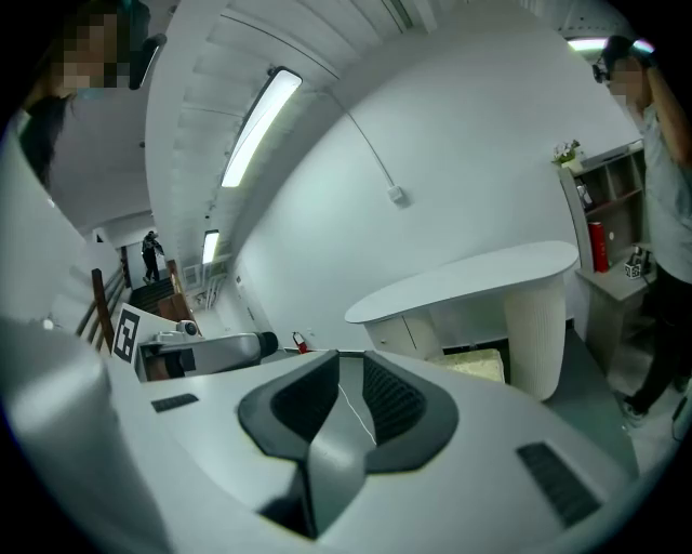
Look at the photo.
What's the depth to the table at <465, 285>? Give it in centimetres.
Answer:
About 57.6 cm.
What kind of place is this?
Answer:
An indoor room with white walls
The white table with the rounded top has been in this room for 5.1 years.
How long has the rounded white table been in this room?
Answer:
5.1 years
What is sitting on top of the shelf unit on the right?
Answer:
A plant with white flowers
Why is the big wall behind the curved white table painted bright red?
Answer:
It isn't red; it's white.
